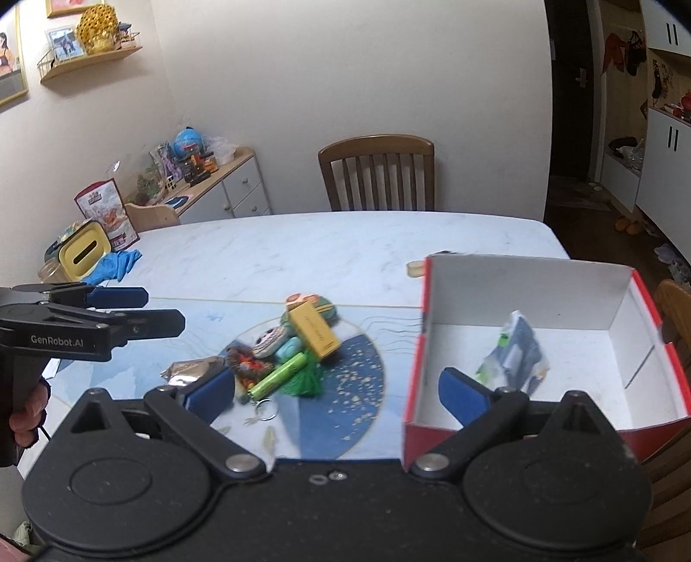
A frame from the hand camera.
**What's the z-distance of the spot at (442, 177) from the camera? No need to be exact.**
~1250 mm

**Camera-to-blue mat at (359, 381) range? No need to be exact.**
~378 mm

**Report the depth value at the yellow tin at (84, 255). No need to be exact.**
~714 mm

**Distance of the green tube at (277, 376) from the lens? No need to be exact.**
~382 mm

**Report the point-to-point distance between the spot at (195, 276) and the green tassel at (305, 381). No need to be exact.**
~393 mm

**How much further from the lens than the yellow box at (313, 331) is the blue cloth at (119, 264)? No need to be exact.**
~315 mm

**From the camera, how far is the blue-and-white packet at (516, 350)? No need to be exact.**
~285 mm

